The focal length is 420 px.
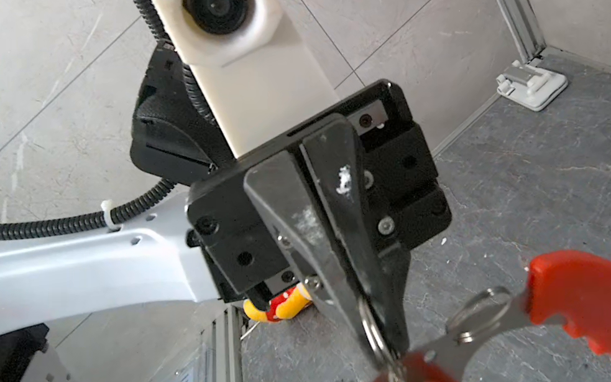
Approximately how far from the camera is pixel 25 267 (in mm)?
304

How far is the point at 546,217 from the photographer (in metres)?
0.475

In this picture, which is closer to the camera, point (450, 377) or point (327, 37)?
point (450, 377)

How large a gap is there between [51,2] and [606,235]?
2.339ft

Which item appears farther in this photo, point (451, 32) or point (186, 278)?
point (451, 32)

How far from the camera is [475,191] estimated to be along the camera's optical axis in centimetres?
57.9

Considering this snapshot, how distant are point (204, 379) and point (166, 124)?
0.635 metres

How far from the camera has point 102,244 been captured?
11.81 inches

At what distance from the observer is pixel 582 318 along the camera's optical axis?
120 millimetres

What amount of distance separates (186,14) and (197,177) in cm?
13.4

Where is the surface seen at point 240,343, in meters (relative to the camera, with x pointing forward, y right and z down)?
(0.789, -0.106, 0.250)

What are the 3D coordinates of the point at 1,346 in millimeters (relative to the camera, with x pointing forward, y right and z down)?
(375, -227, 110)

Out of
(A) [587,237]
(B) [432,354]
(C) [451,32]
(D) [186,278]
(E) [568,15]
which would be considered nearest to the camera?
(B) [432,354]

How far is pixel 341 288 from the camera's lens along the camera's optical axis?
0.382 feet

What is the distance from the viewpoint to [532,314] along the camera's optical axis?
0.118 meters

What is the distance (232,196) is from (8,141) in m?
0.607

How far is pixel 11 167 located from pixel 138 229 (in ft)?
1.534

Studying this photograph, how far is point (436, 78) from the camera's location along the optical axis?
70.6 cm

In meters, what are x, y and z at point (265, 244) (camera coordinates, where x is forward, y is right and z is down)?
(0.182, -0.015, 0.020)

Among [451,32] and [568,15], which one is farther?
[451,32]

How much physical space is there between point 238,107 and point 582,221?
0.444 metres

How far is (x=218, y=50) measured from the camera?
140 mm

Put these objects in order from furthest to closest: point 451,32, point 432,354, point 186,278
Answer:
point 451,32
point 186,278
point 432,354
